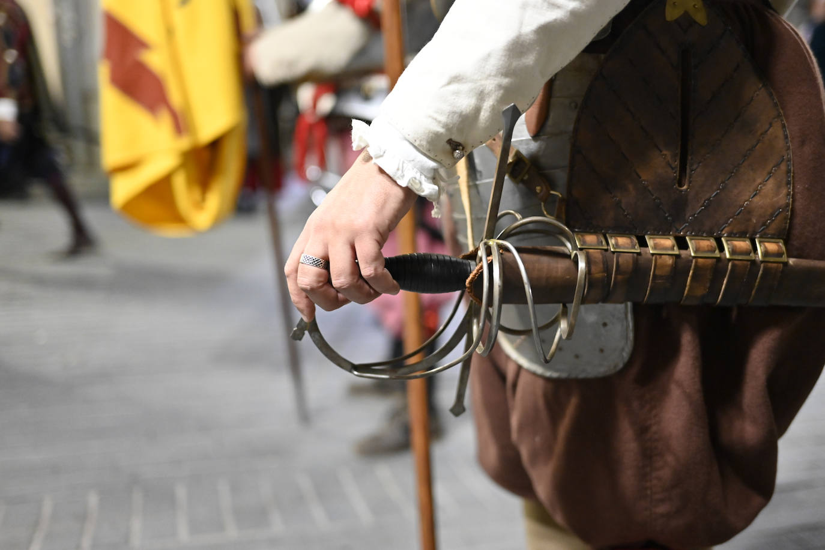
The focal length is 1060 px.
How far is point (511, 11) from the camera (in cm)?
95.4
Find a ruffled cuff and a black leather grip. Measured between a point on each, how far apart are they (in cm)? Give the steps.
Ruffled cuff: at (401, 160), depth ~ 97.2 cm
Black leather grip: at (429, 272), depth ~ 98.7 cm
Difference across the image ~ 10.6 cm
Depth difference = 98.7 - 97.2 = 1.5 cm
Distance = sqrt(difference across the image**2 + depth difference**2) = sqrt(10.6**2 + 1.5**2) = 10.7 cm
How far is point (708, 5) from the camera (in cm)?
105.9
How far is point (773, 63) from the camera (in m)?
1.070
